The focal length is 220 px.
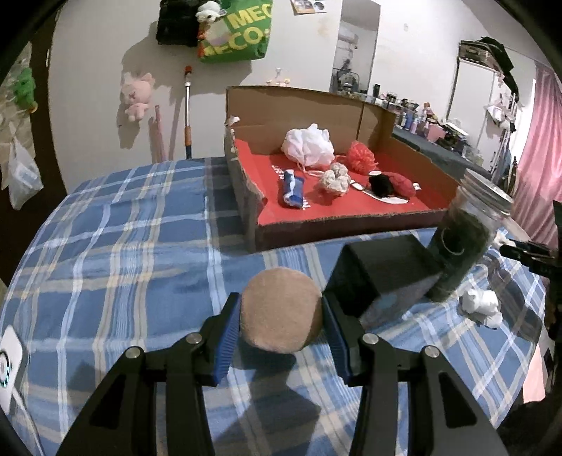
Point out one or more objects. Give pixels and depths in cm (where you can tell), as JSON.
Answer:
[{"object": "table", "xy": [116, 245], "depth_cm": 17.8}, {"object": "red-lined box", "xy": [337, 214]}, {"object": "tan ball", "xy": [281, 310], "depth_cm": 11.0}]

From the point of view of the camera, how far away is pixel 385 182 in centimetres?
30.1

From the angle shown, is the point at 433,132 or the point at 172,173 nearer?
the point at 172,173

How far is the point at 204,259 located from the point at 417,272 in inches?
6.60

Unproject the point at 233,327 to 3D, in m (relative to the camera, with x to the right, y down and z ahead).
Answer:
(-0.023, 0.040, 0.094)

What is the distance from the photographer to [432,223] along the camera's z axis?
25.8 centimetres

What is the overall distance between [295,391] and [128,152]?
1.342 metres

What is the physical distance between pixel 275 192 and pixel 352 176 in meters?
0.169

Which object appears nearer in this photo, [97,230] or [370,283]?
[370,283]

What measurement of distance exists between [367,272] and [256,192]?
99 millimetres

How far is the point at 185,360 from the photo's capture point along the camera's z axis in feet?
0.205

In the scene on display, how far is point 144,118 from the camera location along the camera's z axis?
32.77 inches

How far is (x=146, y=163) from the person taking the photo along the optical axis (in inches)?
39.75

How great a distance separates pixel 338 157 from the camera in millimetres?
432

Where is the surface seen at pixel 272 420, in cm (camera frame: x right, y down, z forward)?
(-0.6, 10.5, 9.5)

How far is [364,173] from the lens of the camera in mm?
378

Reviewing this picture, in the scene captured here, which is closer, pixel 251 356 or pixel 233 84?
pixel 251 356

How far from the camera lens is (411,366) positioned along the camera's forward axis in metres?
0.061
